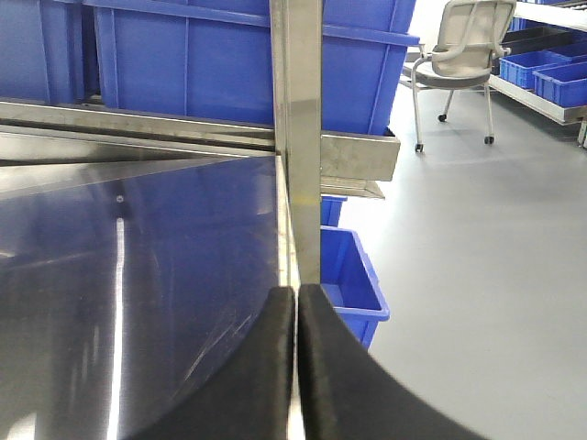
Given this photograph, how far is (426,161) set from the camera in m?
2.54

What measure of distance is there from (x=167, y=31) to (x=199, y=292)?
43.7cm

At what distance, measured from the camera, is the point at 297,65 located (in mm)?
579

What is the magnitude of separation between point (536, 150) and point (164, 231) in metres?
2.72

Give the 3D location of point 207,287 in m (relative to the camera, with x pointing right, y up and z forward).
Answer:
(-0.069, -0.066, 0.368)

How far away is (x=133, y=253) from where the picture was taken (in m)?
0.41

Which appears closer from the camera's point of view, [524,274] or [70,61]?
[70,61]

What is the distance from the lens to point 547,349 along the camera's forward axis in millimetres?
1335

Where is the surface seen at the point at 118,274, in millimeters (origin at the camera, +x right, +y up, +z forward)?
(-146, -57, 383)

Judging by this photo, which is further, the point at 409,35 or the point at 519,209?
the point at 519,209

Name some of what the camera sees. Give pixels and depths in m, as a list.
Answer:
- small blue bin [353,276]: 1.185 m
- chair [463,47]: 2.572 m

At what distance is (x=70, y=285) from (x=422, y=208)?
188.5cm

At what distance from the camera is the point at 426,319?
4.771ft

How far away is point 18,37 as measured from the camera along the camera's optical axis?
0.63 metres

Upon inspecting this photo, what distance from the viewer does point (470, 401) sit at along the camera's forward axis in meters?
1.18

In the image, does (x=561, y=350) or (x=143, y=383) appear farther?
(x=561, y=350)

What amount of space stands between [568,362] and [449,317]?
1.094 feet

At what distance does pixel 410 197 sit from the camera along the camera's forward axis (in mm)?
2177
